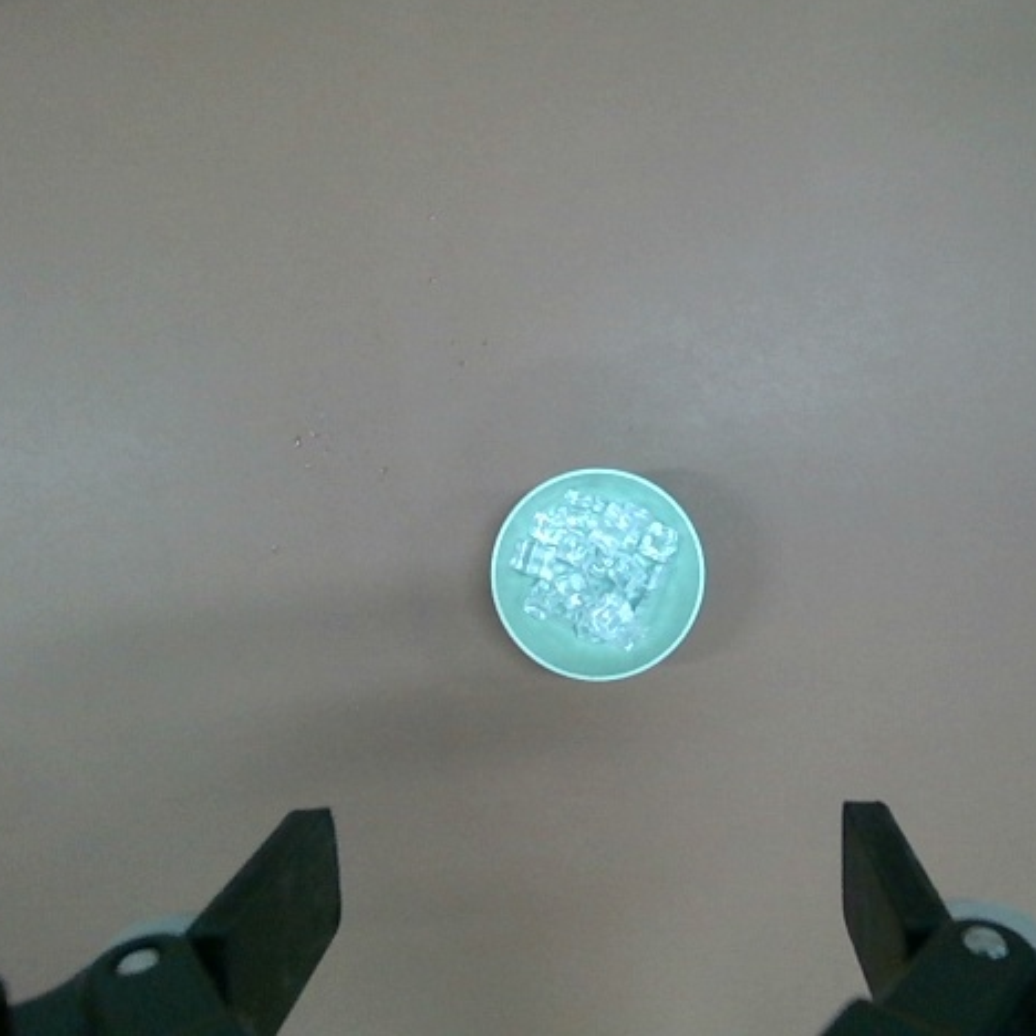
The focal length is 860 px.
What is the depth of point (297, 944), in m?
0.130
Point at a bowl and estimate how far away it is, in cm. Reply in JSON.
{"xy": [676, 616], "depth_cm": 55.7}
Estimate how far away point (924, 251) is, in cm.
58.2
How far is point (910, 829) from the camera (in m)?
0.605
